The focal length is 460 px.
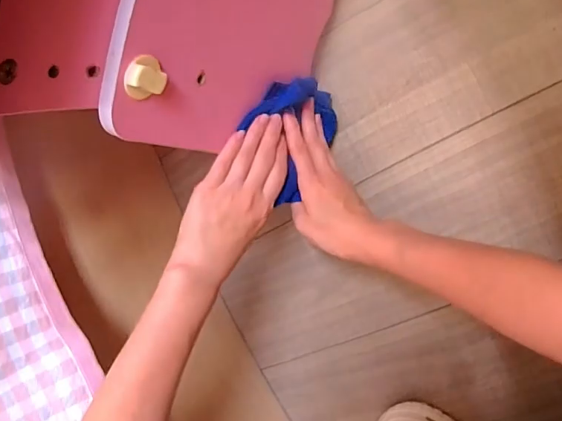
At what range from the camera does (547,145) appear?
0.393 metres

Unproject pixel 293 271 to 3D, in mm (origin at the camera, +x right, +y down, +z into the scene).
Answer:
(15, 76, 581)

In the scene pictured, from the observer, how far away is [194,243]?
14.83 inches

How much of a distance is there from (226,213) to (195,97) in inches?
3.91

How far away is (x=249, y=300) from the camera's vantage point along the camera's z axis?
2.055 ft

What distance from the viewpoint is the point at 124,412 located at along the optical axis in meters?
0.300

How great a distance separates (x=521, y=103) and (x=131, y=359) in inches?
16.51

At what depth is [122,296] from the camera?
1.676 feet

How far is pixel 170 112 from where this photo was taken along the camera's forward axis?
0.326 metres

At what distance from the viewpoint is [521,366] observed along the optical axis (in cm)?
43.7

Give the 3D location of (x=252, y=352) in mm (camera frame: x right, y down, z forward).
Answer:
(-45, 202, 638)

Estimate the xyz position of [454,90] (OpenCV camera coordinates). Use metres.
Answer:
(0.172, -0.124, 0.430)

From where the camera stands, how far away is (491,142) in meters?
0.423

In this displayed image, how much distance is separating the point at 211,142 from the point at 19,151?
287 millimetres

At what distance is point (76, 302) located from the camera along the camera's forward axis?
0.461 m
